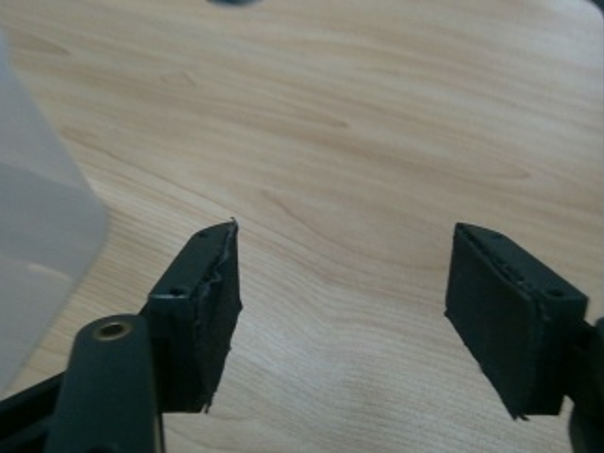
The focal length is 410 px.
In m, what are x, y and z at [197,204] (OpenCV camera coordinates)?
(-0.050, -0.010, 0.197)

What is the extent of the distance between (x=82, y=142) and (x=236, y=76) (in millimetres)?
92

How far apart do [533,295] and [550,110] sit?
206 mm

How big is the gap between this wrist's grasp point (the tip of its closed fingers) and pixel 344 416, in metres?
0.08

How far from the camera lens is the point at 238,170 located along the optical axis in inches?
8.14

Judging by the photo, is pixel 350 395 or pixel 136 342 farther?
pixel 350 395

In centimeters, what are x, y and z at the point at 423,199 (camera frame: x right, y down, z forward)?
(6.0, -1.3, 20.0)

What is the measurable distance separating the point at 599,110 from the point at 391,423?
0.21 metres

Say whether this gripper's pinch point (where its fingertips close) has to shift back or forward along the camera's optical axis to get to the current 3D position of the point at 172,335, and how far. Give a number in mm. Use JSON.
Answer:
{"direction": "back", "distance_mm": 41}

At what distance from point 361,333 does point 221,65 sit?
17.5cm

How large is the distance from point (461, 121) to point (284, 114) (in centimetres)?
9.8

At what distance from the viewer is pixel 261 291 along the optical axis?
0.578ft

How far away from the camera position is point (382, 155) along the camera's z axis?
0.698 ft

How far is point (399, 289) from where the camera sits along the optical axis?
0.18m

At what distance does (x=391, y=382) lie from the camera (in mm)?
159

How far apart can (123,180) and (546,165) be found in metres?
0.22

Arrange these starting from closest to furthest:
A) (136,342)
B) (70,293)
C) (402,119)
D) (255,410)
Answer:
(136,342) → (255,410) → (70,293) → (402,119)

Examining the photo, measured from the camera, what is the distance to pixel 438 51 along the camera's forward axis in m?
0.25

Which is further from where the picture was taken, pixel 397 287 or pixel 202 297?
pixel 397 287

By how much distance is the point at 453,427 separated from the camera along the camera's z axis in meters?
0.15

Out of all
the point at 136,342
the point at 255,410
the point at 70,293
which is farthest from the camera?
the point at 70,293

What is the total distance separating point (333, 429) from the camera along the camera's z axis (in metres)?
0.15

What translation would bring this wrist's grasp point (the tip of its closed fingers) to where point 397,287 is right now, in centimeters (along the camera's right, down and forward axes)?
(3.1, 2.0, 6.5)

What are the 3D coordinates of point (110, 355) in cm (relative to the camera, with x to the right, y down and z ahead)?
(-2.9, 2.0, 6.3)

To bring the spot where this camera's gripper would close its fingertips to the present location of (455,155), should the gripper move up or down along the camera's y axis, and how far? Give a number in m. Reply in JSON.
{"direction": "up", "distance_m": 0.044}

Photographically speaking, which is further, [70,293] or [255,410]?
[70,293]

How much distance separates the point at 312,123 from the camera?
8.77 inches
